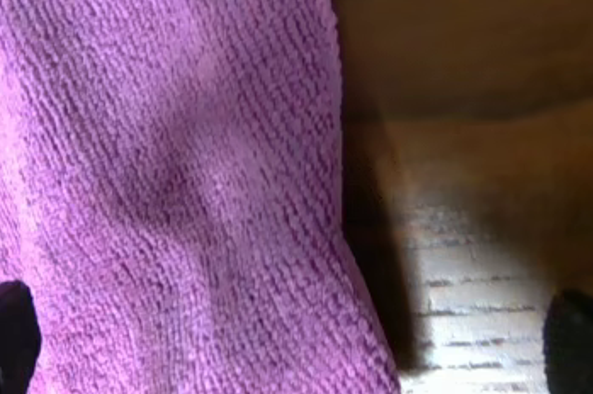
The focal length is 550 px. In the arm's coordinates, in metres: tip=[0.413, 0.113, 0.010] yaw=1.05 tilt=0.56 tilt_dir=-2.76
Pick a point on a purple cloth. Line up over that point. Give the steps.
Purple cloth: at (45, 102)
Spot straight below the gripper: (302, 314)
Offset right in the picture ≈ -0.064 m
Offset up in the picture ≈ 0.037 m
Picture right, in the arm's axes = (cos(yaw), sin(yaw)) = (cos(1.05), sin(1.05)) = (0.498, 0.867)
Picture up, in the arm's axes = (-sin(yaw), cos(yaw)) = (-0.867, 0.498)
Move = offset right * picture right + offset up * picture up = -0.064 * (0.498, 0.867) + 0.037 * (-0.867, 0.498) = (-0.064, -0.037) m
New position = tip + move = (0.413, 0.113) + (-0.064, -0.037) = (0.349, 0.076) m
Distance to move = sqrt((-0.064)^2 + (-0.037)^2) = 0.074 m
Lined up to begin with (within 0.02 m)? 0.074 >= 0.02, so no
